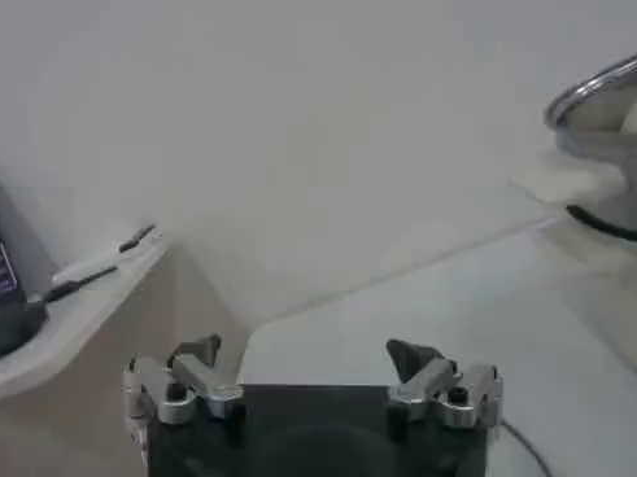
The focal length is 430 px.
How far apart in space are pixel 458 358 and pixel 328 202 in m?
0.302

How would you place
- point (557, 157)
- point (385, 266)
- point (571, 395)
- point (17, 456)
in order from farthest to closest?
point (17, 456) > point (385, 266) > point (571, 395) > point (557, 157)

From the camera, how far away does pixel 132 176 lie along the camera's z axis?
26.21 inches

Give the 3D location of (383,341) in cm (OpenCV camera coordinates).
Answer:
(8.3, 13.5, 56.6)

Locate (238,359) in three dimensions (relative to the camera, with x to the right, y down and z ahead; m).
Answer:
(-0.147, 0.221, 0.768)

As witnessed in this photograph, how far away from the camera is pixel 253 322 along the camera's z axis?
0.750m

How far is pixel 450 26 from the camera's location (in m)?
0.586

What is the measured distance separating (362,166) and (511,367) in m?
0.343

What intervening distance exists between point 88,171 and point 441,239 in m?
0.575

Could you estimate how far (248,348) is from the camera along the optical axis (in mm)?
700

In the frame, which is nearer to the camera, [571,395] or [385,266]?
[571,395]

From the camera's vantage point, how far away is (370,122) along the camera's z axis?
0.632 m

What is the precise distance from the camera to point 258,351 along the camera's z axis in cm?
67.3

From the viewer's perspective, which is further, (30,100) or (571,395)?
(30,100)

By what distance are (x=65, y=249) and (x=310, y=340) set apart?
0.453 metres

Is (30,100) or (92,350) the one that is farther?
(92,350)

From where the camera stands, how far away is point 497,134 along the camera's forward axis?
635mm

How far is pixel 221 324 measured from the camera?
753 mm

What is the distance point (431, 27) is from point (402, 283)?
36.5 cm

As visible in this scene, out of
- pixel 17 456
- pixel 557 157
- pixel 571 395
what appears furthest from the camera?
pixel 17 456

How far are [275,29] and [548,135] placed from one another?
415mm

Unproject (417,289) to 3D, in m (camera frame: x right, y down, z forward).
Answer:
(0.144, 0.076, 0.644)

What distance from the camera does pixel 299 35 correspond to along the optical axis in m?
0.592
